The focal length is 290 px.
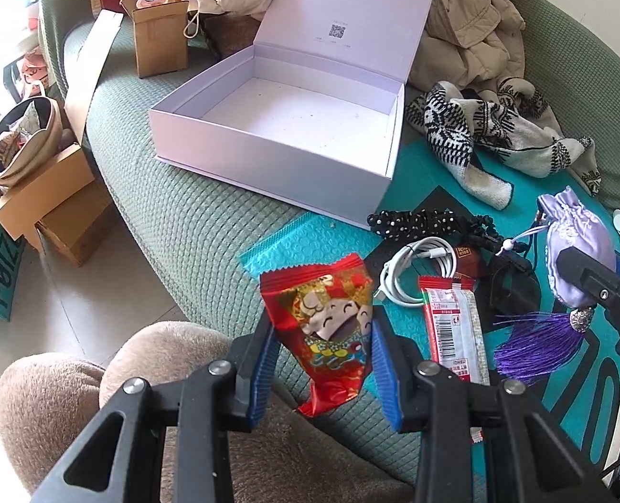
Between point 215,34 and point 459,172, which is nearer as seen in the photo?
point 459,172

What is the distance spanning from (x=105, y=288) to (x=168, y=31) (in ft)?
1.900

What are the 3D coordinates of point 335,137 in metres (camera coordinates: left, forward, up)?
(-0.029, 0.323, 0.132)

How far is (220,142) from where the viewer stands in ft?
0.743

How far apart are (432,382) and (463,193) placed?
0.305 meters

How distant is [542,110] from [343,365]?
0.740 metres

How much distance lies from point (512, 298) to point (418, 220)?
0.380 feet

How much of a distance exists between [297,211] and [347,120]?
0.168 metres

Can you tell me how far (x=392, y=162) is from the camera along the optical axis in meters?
0.225

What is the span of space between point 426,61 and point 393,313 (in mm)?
462

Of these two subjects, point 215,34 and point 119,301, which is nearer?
point 215,34

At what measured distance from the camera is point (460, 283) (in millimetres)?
227

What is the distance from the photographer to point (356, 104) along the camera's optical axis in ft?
1.242

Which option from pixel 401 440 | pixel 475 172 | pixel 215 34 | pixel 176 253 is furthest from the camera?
pixel 215 34

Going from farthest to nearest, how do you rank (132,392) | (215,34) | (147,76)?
1. (215,34)
2. (147,76)
3. (132,392)

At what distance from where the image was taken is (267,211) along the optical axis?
25.4 centimetres

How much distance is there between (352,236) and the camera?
0.250 m

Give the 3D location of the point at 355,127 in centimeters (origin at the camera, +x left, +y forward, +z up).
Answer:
(-5.6, 34.2, 15.5)

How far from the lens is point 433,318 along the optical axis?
201 mm

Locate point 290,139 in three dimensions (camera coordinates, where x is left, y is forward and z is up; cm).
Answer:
(2.2, 30.7, 12.3)

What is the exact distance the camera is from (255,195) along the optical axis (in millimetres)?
262

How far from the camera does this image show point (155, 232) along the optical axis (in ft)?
0.976

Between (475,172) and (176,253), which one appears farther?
(475,172)
